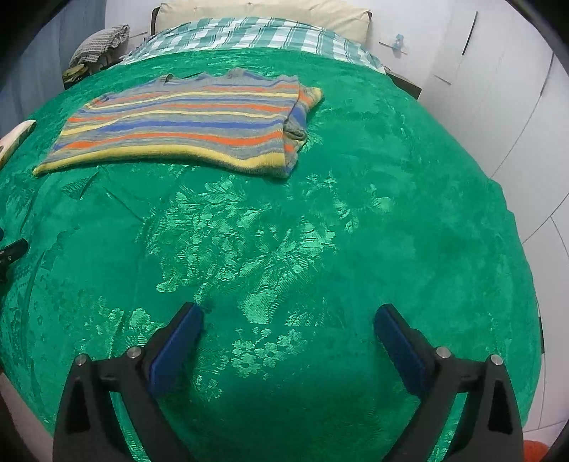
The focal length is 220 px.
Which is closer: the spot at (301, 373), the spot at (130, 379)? The spot at (130, 379)
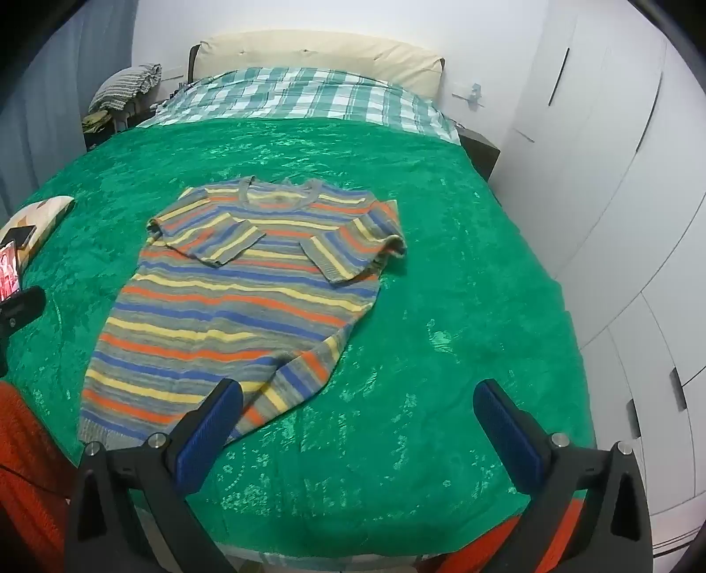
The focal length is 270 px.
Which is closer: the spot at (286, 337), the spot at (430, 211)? The spot at (286, 337)
